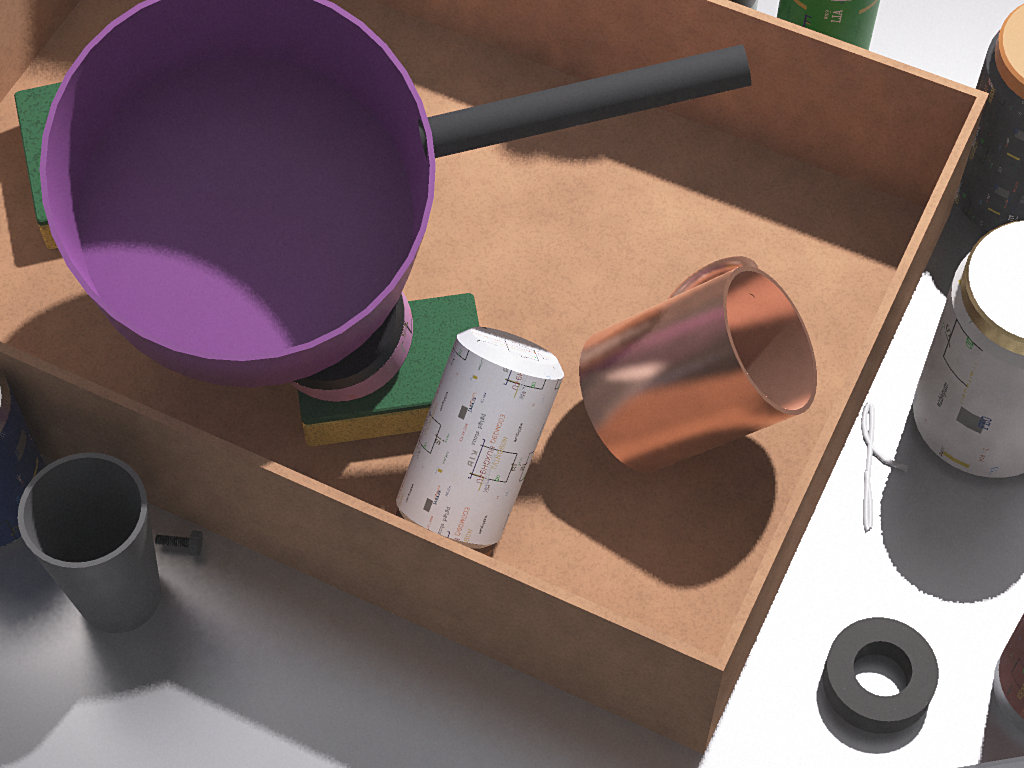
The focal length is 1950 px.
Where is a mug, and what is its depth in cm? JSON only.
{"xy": [693, 368], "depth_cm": 105.5}
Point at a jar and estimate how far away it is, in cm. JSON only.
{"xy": [479, 437], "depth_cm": 105.0}
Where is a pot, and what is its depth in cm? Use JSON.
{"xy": [274, 175], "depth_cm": 110.8}
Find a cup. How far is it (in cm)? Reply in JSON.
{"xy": [90, 527], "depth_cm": 108.6}
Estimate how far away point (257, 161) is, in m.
1.11
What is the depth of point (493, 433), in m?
1.05
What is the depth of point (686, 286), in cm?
115.2
